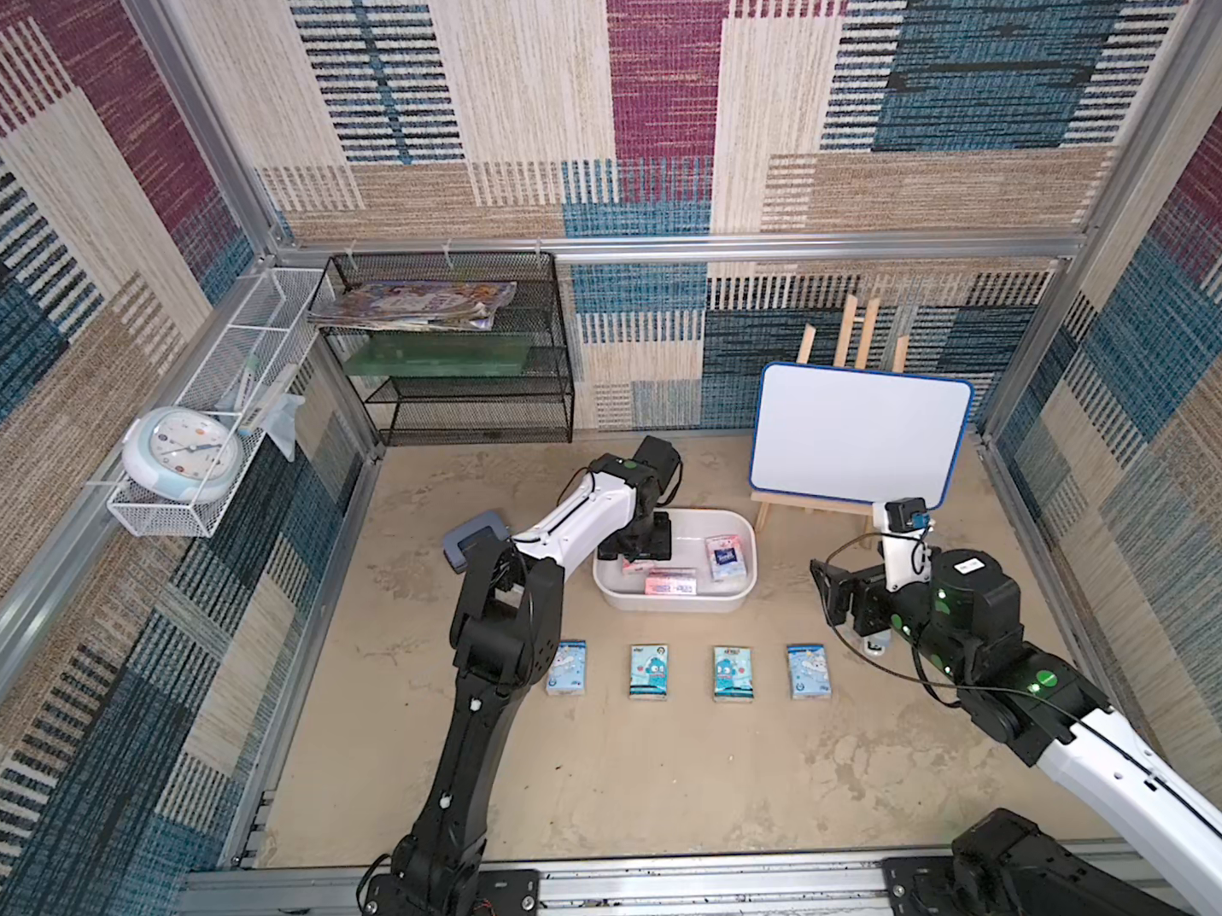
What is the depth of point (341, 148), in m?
0.85
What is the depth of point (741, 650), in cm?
92.6
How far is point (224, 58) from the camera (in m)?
0.77
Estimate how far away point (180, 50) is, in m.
0.75
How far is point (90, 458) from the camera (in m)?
0.65
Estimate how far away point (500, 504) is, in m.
1.14
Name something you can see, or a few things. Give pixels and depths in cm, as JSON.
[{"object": "pink white tissue pack", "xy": [656, 585], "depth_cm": 92.7}, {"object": "pink blue tissue pack", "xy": [727, 560], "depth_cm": 101.5}, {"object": "white round clock", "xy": [187, 454], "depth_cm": 68.6}, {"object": "blue framed whiteboard", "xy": [816, 430], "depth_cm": 95.4}, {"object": "colourful magazine on shelf", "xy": [439, 305], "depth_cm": 87.2}, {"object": "black wire mesh shelf", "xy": [457, 347], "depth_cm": 108.5}]
